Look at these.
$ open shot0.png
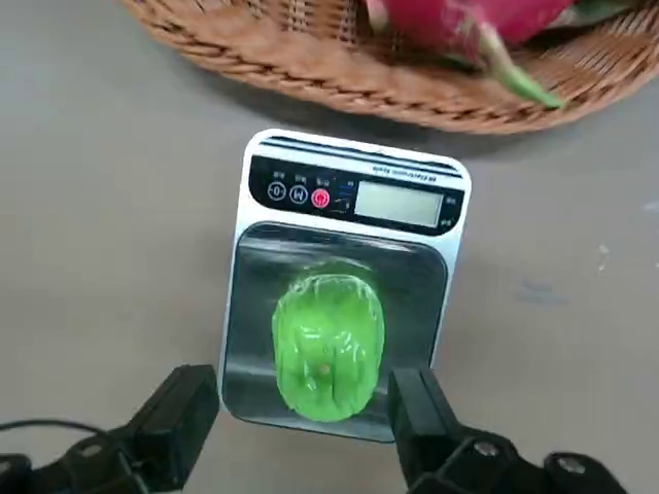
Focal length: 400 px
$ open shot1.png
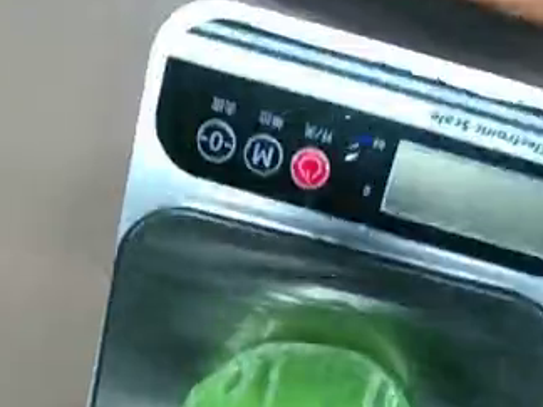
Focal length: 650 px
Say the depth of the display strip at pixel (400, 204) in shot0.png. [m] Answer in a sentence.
The display strip at pixel (400, 204) in shot0.png lies at roughly 0.258 m from the camera.

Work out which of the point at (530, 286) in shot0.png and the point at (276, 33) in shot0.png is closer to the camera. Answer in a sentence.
Of the point at (530, 286) in shot0.png and the point at (276, 33) in shot0.png, the one in front from the camera's view is the point at (276, 33) in shot0.png.

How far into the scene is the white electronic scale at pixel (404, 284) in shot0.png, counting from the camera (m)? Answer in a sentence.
The distance between the lens and the white electronic scale at pixel (404, 284) in shot0.png is 0.261 m.

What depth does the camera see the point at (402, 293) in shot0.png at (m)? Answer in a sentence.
Measured from the camera, the point at (402, 293) in shot0.png is 0.262 m away.

